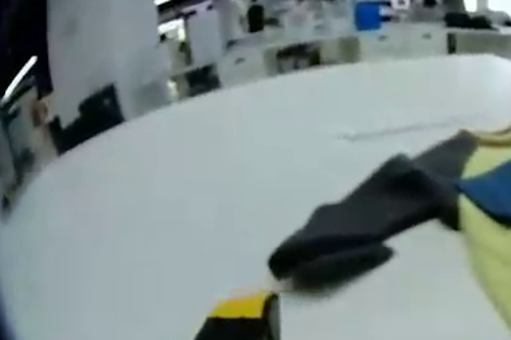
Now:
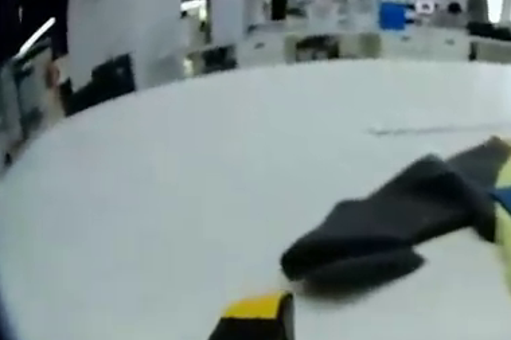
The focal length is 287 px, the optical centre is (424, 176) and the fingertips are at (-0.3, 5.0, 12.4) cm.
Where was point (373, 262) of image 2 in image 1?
[348, 258]
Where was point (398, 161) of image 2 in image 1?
[370, 163]
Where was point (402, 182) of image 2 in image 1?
[373, 182]
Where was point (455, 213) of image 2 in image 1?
[422, 205]
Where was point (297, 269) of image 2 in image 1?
[285, 268]
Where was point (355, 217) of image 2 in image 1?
[332, 218]
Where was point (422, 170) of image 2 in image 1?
[391, 169]
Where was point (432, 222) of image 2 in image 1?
[399, 217]
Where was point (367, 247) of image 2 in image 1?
[343, 245]
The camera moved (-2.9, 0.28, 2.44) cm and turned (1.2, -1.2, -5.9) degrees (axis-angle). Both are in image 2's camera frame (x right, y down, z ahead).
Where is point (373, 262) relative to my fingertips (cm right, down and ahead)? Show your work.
Match in image 1: (348, 258)
Lens distortion: too large to triangulate
Depth ≈ 20.3 cm
Right of the camera ≈ -3.8 cm
Down from the camera ≈ 6.4 cm
Offset = (right, down, depth) - fingertips = (-3.8, 6.4, 20.3) - (-0.3, 5.0, 12.4) = (-3.5, 1.4, 7.9) cm
Is that point where the fingertips would close? no
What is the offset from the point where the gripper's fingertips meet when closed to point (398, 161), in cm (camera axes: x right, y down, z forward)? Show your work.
Match in image 1: (370, 163)
Lens distortion: small
Without the rotation = (370, 163) rotated by (-1.2, 1.2, 5.9) degrees = (378, 164)
Shift in x = 378 - 398 = -20 px
Pixels from centre = 378 - 424 = -46 px
Depth = (focal length * move right - pixels from centre * move ahead) / shift = (287 * (-2.9) - (-46) * 2.44) / (-20) = (-832.3 - (-112.24)) / (-20) = -720.06 / (-20) = 36.0 cm
Right of the camera = (x - centre x) * depth / focal length = (398 - 424) * 36.0 / 287 = -3.3 cm
Down from the camera = (y - centre y) * depth / focal length = (161 - 176) * 36.0 / 287 = -1.9 cm
Offset = (right, down, depth) - fingertips = (-3.3, -1.9, 36.0) - (-0.3, 5.0, 12.4) = (-3.0, -6.9, 23.6) cm
Is that point where the fingertips would close? no
